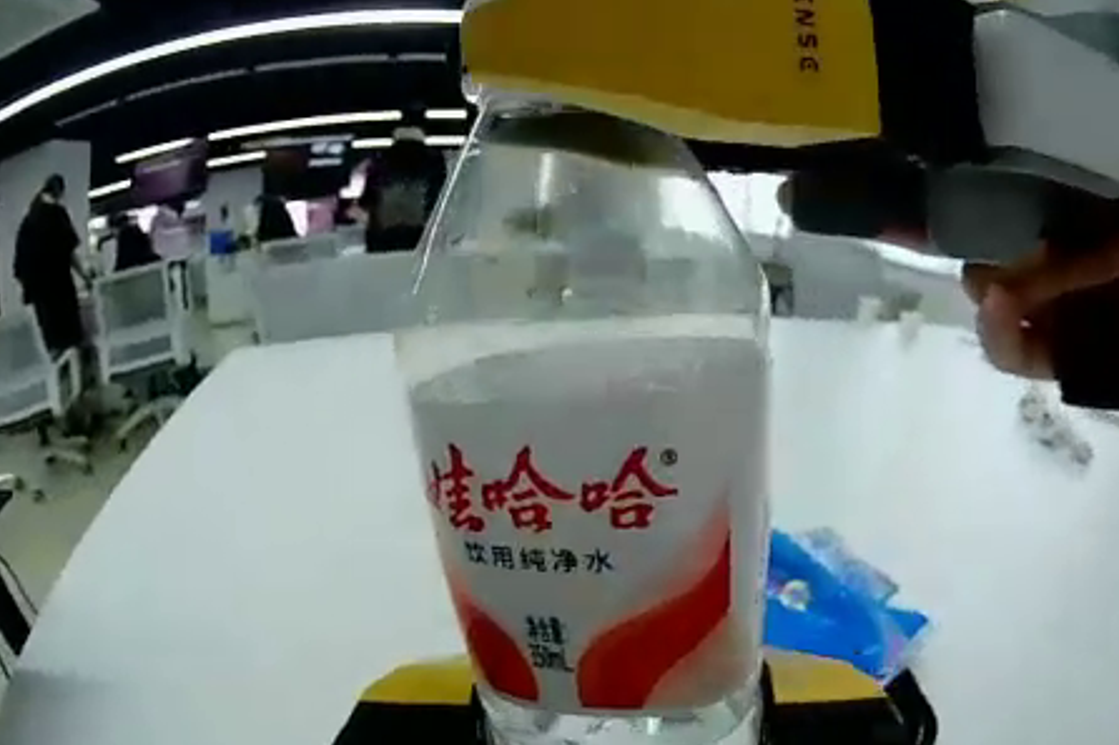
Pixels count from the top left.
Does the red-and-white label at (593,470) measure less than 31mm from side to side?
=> No
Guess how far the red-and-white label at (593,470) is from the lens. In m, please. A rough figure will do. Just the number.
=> 0.06
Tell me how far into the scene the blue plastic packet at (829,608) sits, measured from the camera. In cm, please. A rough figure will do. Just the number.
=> 29
